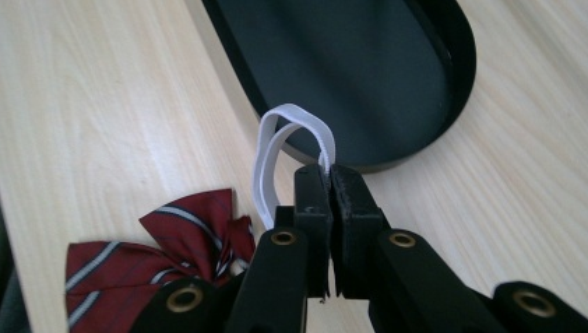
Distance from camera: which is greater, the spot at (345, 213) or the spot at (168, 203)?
The spot at (168, 203).
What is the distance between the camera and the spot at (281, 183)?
8.2 inches.
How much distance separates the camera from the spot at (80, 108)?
8.8 inches.
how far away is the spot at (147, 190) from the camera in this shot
8.2 inches.
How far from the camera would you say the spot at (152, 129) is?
8.6 inches.
